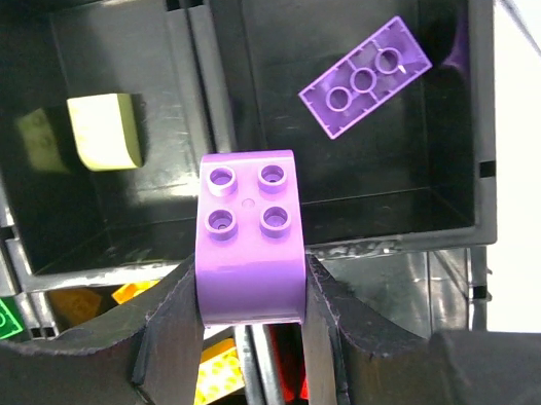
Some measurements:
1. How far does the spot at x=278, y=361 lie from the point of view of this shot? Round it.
22 cm
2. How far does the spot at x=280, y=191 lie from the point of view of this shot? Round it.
14 cm
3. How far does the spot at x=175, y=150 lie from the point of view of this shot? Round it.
26 cm
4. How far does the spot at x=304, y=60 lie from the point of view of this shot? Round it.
24 cm
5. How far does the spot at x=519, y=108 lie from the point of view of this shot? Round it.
24 cm
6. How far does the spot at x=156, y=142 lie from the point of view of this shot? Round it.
26 cm
